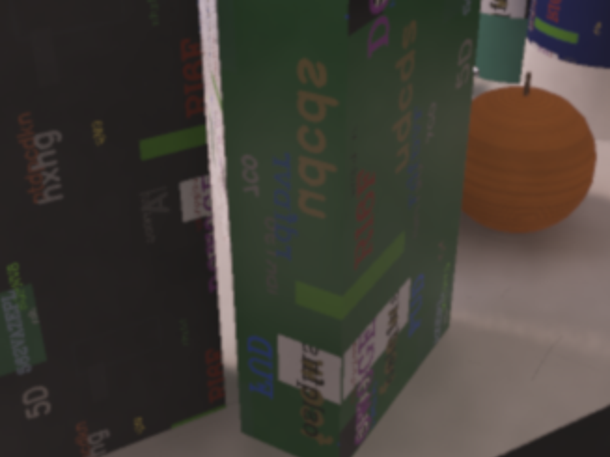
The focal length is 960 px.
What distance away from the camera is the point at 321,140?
246mm

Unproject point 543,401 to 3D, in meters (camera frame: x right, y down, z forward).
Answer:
(0.084, 0.061, 0.337)

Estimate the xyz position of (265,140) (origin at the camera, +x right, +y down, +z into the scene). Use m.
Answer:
(-0.010, -0.023, 0.256)

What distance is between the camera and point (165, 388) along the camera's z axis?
0.315m

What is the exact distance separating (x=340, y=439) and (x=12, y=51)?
0.496 feet

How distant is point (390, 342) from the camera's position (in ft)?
1.036

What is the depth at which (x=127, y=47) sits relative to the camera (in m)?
0.251

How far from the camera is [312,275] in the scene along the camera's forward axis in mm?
271

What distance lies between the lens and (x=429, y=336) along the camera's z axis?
0.352 m

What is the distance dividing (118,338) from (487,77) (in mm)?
339

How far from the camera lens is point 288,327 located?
0.286 metres

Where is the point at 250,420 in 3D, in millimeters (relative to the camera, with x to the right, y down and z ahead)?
(-18, 64, 318)

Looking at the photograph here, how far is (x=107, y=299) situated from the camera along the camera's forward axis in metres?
0.286

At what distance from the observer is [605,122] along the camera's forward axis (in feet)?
1.628
